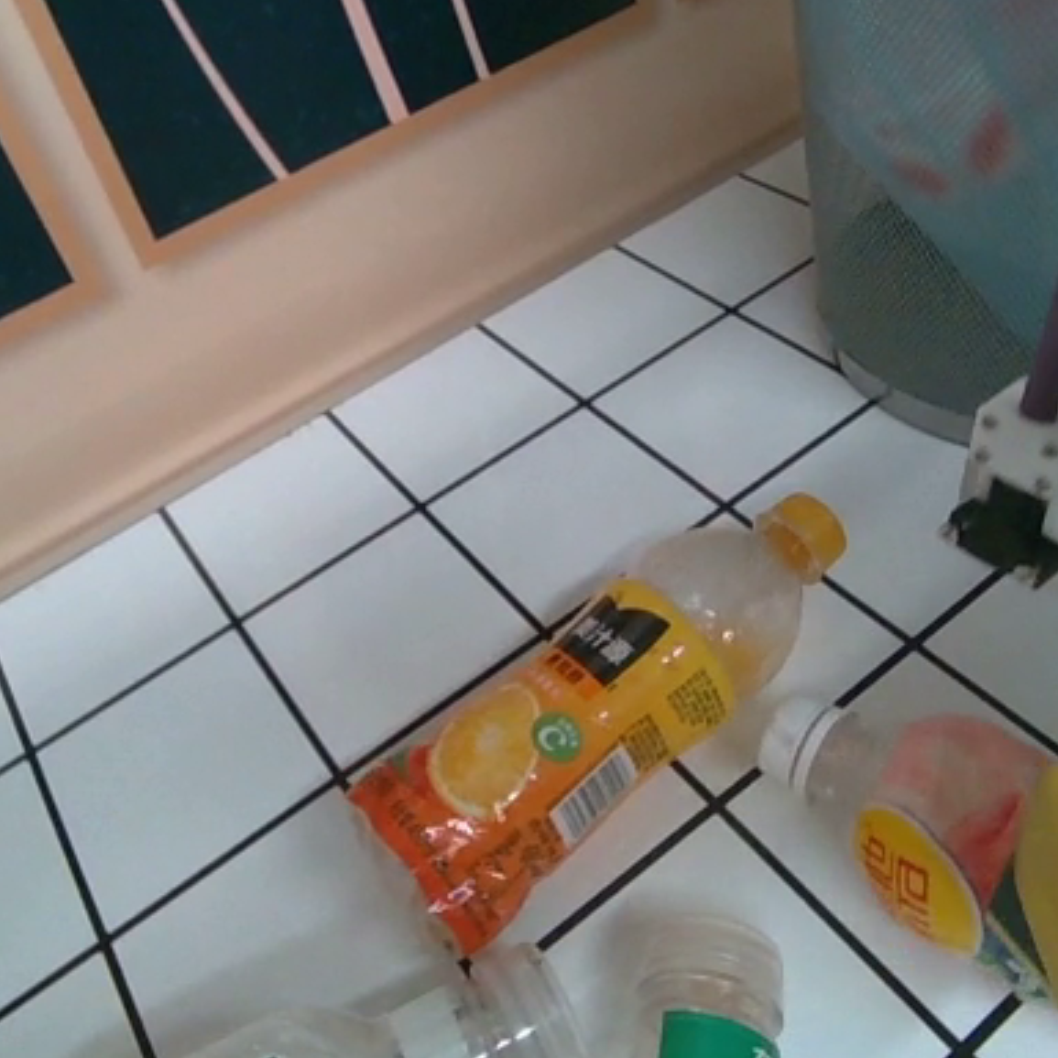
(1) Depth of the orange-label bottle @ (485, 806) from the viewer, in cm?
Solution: Around 32.8 cm
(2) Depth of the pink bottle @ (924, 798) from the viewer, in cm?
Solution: Around 30.2 cm
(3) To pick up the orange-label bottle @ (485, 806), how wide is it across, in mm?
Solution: Around 54 mm
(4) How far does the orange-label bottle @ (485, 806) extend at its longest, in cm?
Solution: Around 11.7 cm
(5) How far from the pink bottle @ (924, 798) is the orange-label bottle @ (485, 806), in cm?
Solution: Around 12.6 cm
